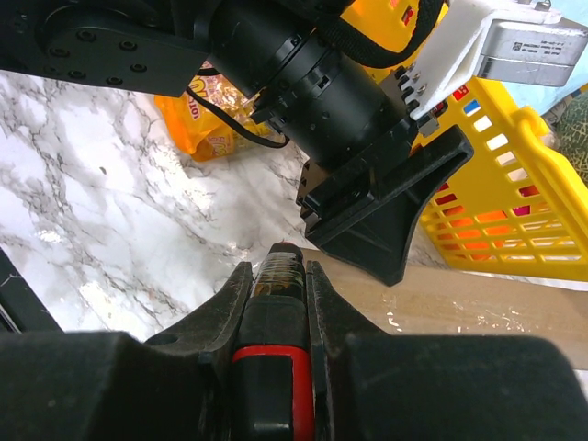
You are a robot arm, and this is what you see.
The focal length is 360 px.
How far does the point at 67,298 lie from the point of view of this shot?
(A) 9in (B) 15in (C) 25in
B
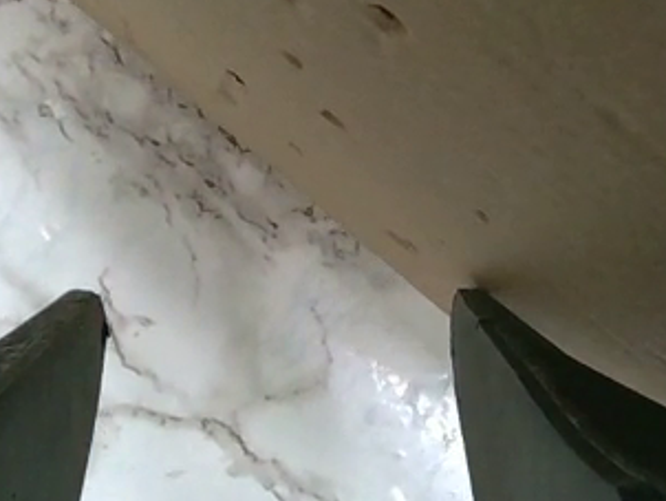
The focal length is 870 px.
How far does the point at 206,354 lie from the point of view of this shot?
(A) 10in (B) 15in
A
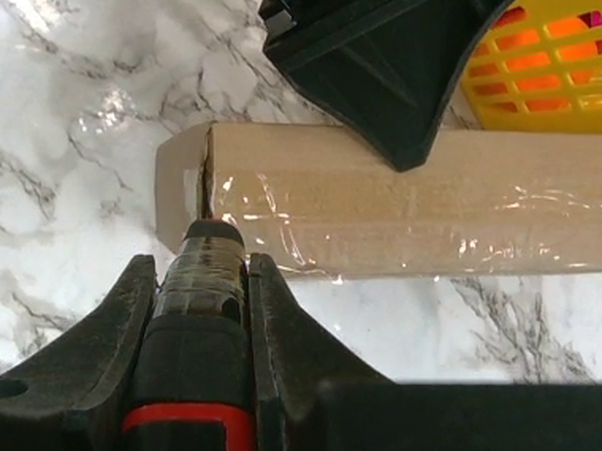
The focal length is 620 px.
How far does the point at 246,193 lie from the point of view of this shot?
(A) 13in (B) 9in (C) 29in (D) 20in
B
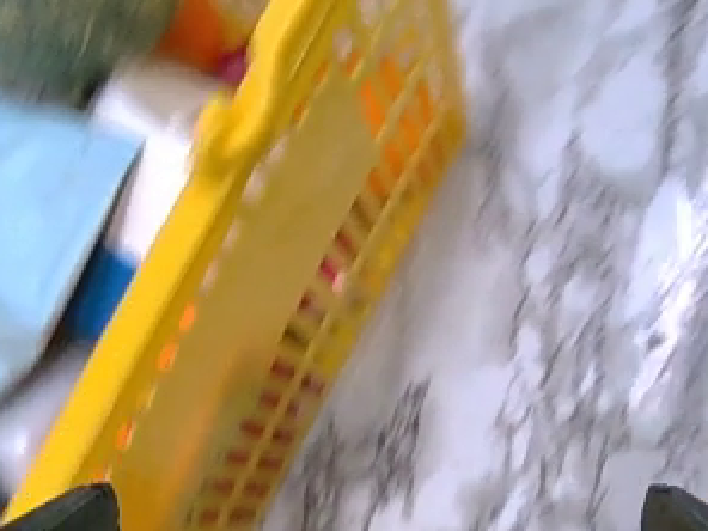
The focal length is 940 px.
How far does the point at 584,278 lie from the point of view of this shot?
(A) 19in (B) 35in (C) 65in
A
